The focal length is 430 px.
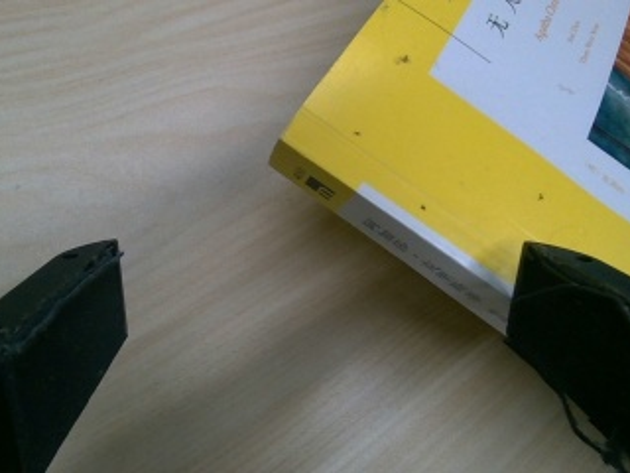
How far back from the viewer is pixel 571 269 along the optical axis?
0.081 meters

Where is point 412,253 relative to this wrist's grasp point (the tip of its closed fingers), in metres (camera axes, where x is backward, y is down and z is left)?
(-0.001, -0.003, -0.026)

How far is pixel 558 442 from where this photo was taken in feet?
0.512

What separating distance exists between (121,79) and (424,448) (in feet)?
0.509

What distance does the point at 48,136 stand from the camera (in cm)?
12.3

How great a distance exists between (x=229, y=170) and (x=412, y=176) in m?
0.064

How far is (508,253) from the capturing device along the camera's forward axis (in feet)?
0.339

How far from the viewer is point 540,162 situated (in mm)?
118

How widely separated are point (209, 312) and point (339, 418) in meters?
0.051

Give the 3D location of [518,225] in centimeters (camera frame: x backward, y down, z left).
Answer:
(-10.7, -0.3, -4.9)

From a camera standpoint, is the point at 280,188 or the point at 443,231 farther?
the point at 280,188

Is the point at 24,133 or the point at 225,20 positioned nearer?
the point at 24,133

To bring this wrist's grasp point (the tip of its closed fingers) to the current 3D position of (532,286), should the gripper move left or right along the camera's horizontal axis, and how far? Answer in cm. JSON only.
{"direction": "right", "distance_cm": 4.3}

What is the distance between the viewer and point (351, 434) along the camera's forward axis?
0.129 m

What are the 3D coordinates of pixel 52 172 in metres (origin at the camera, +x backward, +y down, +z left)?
(-0.120, -0.019, 0.078)

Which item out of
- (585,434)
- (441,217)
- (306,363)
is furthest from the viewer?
(585,434)

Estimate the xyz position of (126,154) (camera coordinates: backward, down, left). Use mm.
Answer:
(-131, -26, 60)

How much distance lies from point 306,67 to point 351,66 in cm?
7.1

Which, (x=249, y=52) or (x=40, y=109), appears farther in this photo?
(x=249, y=52)

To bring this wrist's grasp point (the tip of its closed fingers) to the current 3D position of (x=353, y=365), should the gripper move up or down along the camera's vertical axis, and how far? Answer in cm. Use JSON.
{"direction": "down", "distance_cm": 3.3}

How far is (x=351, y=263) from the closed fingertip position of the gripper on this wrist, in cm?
3.7

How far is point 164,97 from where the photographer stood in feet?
0.469

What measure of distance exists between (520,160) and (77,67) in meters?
0.138

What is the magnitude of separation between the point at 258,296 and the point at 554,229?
3.22 inches

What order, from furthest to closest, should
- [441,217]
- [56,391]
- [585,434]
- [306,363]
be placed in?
[585,434], [306,363], [441,217], [56,391]

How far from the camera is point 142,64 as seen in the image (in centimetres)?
14.4

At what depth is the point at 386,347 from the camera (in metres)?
0.143
